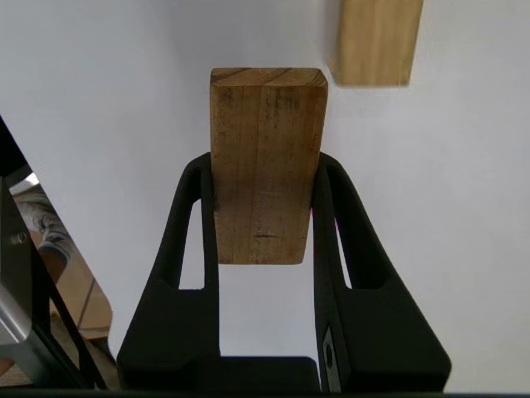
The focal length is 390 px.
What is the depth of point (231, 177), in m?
0.121
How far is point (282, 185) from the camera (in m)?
0.122
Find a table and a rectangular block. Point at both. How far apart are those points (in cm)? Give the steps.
Table: pixel (467, 205), depth ≈ 25.4 cm
Rectangular block: pixel (262, 169), depth ≈ 11.9 cm
Offset across the image ≈ 15.0 cm
Depth offset = 25.4 − 11.9 = 13.5 cm
Distance = √(offset across the image² + depth offset²) = √(15.0² + 13.5²) = 20.2 cm
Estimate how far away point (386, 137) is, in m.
0.236
